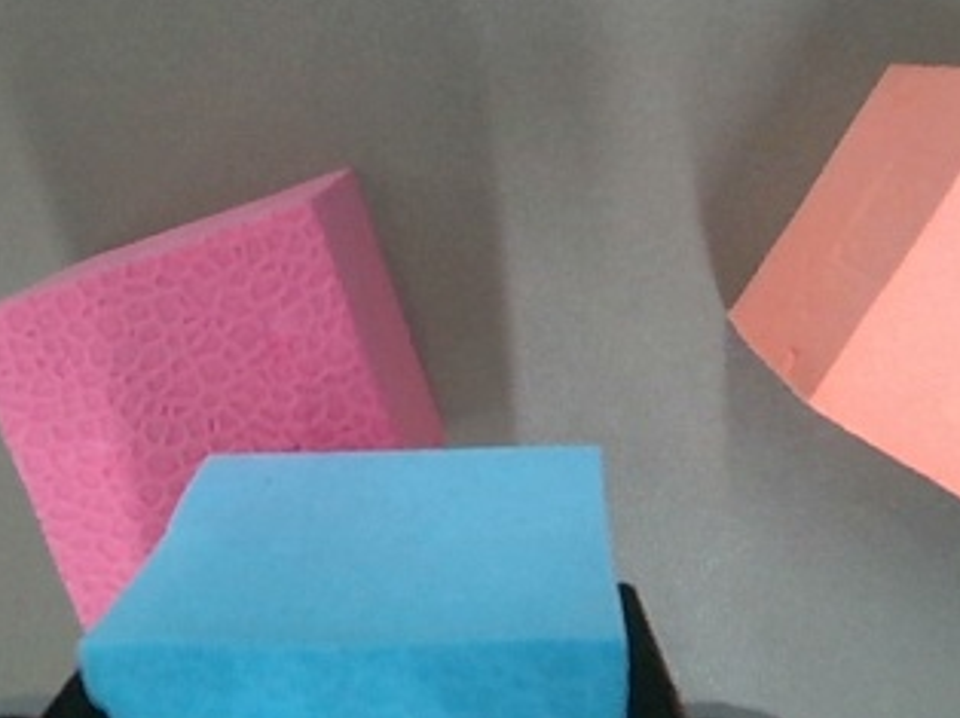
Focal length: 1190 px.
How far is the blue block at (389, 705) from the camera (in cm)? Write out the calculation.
True size ≈ 5.3 cm
Edges: (109, 713), (626, 699)
Size in pixels = √((626 − 109)² + (713 − 699)²) = 517 px
Distance from the camera = focal length × true size / size in pixels = 1190 × 5.3 / 517 = 12.2 cm
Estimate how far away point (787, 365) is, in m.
0.203
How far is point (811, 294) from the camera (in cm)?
21.0
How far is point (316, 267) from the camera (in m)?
0.185
